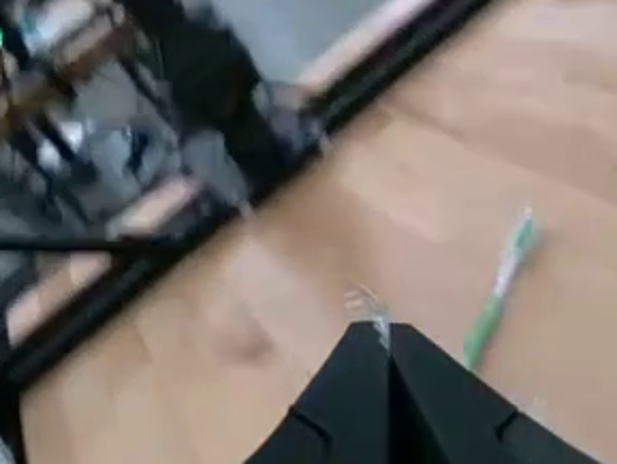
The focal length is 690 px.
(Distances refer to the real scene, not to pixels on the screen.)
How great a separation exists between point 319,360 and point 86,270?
0.380 m

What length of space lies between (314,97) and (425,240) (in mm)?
305

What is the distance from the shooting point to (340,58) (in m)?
0.853

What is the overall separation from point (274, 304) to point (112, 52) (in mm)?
1426

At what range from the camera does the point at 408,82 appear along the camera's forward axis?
0.739 m

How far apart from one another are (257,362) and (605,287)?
26.3 centimetres

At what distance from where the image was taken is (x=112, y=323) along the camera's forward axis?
70.2 centimetres

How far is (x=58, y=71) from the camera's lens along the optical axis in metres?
1.761

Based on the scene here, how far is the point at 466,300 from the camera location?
0.475 metres

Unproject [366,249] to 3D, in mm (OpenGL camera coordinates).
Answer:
(48, -14, -574)

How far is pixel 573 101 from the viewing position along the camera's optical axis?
0.567 meters

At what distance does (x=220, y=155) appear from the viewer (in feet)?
2.559

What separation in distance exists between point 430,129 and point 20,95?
4.650ft

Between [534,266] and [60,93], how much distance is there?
1.580 metres

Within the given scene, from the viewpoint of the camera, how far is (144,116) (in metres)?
3.124

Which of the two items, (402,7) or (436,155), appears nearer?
(436,155)

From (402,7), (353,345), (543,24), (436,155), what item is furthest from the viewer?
(402,7)

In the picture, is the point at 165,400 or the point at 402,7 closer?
the point at 165,400

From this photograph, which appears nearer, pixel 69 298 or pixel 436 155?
pixel 436 155

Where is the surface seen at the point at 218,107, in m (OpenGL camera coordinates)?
(-0.088, 0.122, -0.688)

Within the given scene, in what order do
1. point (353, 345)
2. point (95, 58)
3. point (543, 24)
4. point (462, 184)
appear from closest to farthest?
point (353, 345) < point (462, 184) < point (543, 24) < point (95, 58)

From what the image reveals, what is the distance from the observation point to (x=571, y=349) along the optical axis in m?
0.403

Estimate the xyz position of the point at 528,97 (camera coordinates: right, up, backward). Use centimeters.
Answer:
(19.4, 11.8, -60.5)
